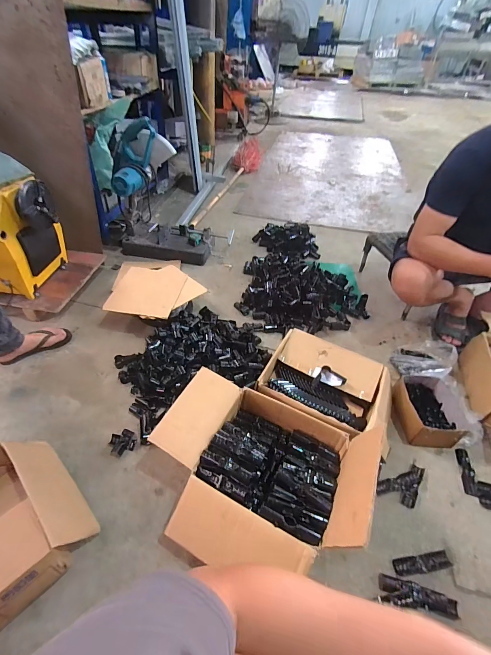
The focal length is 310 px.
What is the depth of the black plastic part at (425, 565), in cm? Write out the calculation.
Edge pixels: (393, 569), (449, 559)
Physical span: about 13.2 cm
Apparent span = sqrt((449 - 393)^2 + (569 - 559)^2) = 57 px
Distance from the camera = focal length * physical span / apparent span = 310 * 13.2 / 57 = 71.8 cm
